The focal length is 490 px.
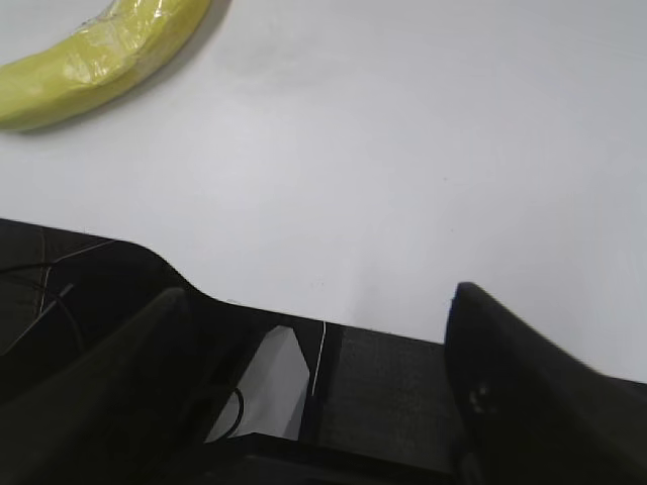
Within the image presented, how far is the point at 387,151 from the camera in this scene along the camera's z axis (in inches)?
10.59

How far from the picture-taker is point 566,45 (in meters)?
0.260

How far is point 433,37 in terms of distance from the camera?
0.869ft

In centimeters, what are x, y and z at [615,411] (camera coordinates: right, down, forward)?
(4.0, 2.6, 6.8)

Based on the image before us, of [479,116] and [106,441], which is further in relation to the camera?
[479,116]

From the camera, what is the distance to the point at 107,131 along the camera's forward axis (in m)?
0.280

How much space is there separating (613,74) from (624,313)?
0.411 ft

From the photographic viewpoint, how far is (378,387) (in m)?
1.011

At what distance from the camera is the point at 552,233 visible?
0.265 meters

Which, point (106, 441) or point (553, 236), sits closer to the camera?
point (106, 441)

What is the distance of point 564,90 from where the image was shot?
261mm

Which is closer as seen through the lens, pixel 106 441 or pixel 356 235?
pixel 106 441

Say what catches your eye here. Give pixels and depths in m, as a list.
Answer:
- banana [92,56]: 0.251 m

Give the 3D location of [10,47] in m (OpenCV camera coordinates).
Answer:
(-0.178, -0.100, 0.282)

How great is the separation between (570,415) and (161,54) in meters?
0.253

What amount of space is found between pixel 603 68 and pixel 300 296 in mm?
199

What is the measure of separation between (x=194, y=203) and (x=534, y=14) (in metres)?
0.207

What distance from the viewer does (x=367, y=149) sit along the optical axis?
0.270m
